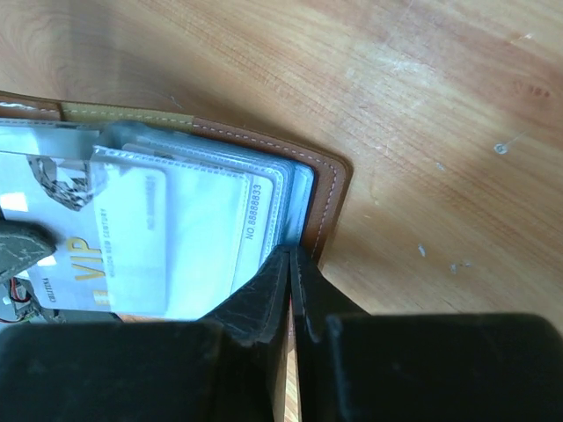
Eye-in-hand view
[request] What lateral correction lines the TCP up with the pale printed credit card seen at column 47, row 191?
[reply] Looks like 8 cm left.
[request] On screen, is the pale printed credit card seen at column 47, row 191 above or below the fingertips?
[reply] The pale printed credit card seen at column 47, row 191 appears above the fingertips in the photo.
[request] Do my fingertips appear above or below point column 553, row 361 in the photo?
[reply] In the photo, the fingertips are above point column 553, row 361.
